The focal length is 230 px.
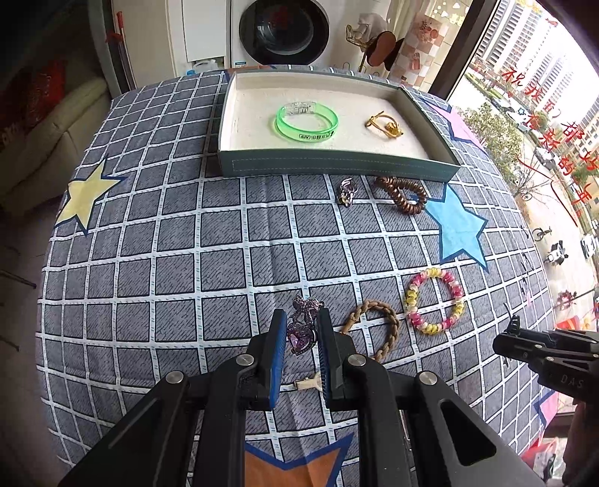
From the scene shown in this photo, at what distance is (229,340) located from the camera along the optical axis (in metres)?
0.174

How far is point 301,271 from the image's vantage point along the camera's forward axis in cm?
20.6

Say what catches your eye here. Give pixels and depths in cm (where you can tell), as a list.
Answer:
- green tray (337, 165): 23.4 cm
- tan braided band (378, 330)
- purple rhinestone heart brooch (301, 330): 12.6 cm
- washing machine (284, 32)
- pink-yellow spiral band (434, 299)
- brown coil band (404, 195)

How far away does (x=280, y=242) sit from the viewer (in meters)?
0.214

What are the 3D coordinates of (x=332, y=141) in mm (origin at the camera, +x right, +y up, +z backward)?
(40, 150, -274)

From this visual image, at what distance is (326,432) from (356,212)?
21.7 cm

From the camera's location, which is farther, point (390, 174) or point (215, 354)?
point (390, 174)

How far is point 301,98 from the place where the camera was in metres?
0.312

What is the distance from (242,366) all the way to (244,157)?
0.629ft

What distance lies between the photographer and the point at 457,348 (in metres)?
0.193

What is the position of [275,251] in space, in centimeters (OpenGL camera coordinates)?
(-2.4, 0.4, -20.9)

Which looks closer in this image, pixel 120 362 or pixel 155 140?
pixel 120 362

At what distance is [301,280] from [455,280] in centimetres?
17.9

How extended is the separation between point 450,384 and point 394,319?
10.4 cm

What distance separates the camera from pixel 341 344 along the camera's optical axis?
91 mm

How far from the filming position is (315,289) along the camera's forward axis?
0.200 m

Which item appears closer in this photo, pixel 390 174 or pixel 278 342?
pixel 278 342

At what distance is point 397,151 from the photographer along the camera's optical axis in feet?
0.939
